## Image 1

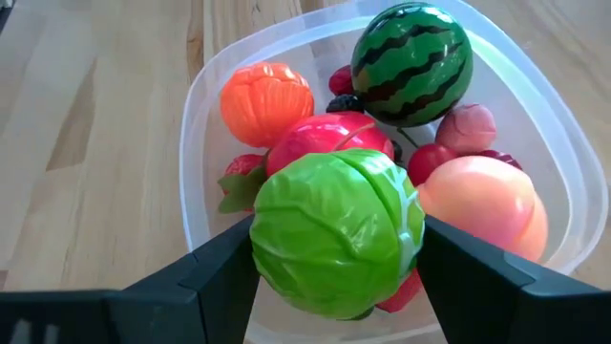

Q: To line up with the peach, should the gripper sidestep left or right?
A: Right.
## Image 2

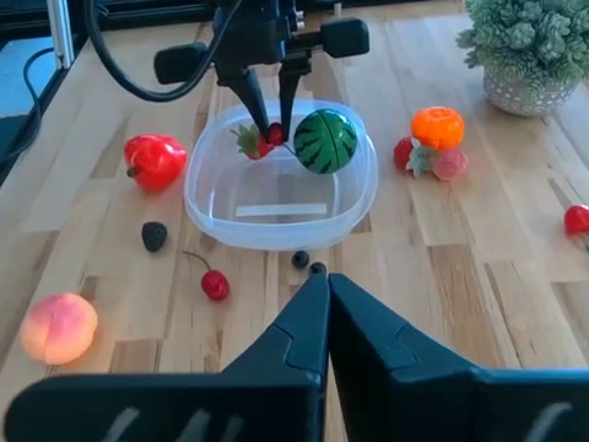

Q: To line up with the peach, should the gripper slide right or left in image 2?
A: Left.
